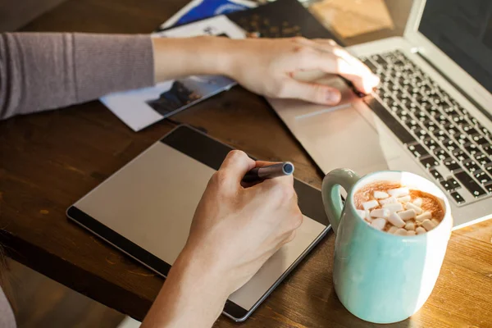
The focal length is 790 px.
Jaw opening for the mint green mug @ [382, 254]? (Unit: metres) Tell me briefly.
The width of the mint green mug @ [382, 254] is 0.109 m.

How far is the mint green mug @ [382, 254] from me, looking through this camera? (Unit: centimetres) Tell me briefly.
The mint green mug @ [382, 254] lies at roughly 53.5 cm from the camera.

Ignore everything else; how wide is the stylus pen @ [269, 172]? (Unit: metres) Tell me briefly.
From the image, the width of the stylus pen @ [269, 172] is estimated at 0.010 m.

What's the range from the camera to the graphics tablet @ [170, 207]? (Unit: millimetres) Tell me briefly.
The graphics tablet @ [170, 207] is at a depth of 667 mm.

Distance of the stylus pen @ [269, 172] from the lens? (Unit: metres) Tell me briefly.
The estimated depth of the stylus pen @ [269, 172] from the camera is 0.603 m.

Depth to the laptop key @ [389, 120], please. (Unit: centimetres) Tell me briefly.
From where the picture was taken, the laptop key @ [389, 120] is about 73.3 cm away.

